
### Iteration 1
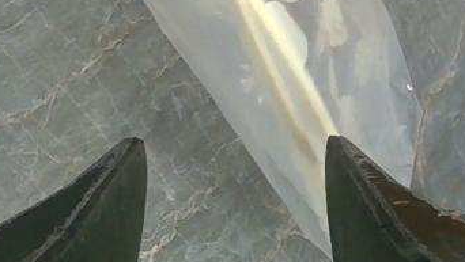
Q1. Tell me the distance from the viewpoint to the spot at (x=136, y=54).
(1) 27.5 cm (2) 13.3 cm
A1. 1

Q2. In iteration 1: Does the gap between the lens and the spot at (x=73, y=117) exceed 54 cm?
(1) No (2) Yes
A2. 1

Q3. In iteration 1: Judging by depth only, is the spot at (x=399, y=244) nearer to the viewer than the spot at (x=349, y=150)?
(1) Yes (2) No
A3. 1


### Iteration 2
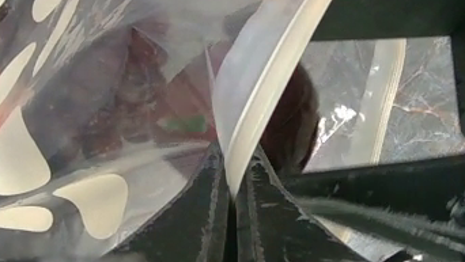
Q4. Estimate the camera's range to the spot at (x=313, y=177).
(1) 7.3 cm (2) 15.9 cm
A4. 2

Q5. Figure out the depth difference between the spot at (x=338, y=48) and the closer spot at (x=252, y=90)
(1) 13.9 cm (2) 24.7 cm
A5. 2

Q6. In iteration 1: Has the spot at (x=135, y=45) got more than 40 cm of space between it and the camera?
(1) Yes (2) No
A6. 2

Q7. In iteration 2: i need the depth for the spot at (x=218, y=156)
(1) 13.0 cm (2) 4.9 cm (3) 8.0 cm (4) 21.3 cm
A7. 1

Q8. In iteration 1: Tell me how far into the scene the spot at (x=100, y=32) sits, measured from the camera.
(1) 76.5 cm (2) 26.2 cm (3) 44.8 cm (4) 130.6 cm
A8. 2

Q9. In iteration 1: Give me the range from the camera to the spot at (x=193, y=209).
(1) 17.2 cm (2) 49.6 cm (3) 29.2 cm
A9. 3

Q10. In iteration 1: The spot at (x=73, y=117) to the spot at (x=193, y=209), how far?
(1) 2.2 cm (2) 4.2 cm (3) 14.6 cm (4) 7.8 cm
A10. 4

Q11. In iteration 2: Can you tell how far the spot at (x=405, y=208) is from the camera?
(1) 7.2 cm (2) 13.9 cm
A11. 2

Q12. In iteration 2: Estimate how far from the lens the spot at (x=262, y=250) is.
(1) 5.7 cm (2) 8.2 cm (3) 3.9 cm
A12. 2

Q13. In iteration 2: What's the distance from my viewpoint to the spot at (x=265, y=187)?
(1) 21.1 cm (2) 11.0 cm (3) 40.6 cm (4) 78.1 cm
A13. 2

